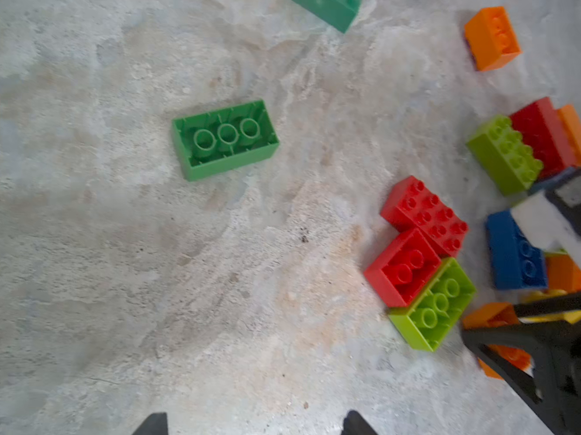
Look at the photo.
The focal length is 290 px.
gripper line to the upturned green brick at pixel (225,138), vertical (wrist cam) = 6.5 cm up
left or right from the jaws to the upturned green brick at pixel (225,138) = Left
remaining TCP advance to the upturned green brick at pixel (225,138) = 14.4 cm
